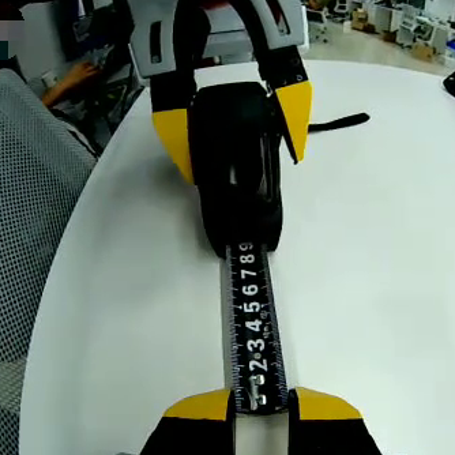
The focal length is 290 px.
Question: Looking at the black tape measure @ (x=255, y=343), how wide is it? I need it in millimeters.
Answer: 22 mm

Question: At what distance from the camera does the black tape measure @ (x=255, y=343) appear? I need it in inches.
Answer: 5.2 in

